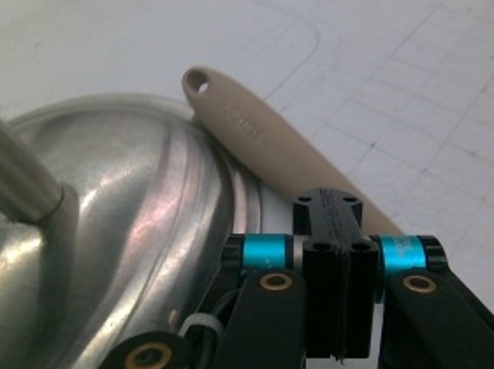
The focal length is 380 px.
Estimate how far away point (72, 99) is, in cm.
18.6
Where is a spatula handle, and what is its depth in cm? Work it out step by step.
Pixel: (255, 139)
Edge pixels: (267, 182), (304, 139)
Apparent span = sqrt((304 - 267)^2 + (182 - 139)^2) = 57 px
Physical span: about 2.1 cm
Distance = focal length * physical span / apparent span = 380 * 2.1 / 57 = 14.0 cm
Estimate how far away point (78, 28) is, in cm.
22.4
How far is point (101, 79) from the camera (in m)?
0.195
